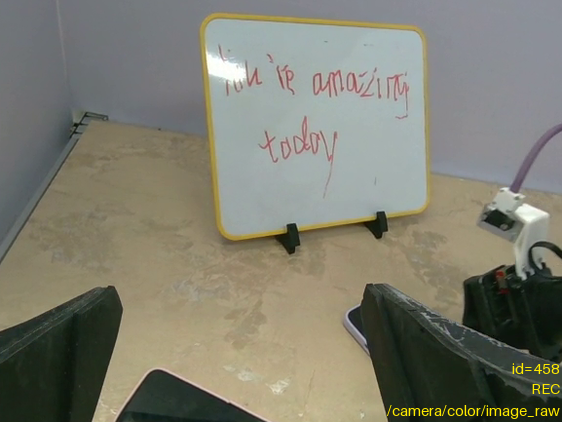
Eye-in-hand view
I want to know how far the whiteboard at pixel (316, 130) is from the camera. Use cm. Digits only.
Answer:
57.4
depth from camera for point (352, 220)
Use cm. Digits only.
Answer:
61.0
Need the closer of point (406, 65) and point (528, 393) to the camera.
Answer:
point (528, 393)
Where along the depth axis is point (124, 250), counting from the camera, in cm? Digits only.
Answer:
51.3
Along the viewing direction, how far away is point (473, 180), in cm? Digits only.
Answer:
82.2
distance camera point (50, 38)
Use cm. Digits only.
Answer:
60.9
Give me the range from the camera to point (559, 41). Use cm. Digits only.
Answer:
69.4
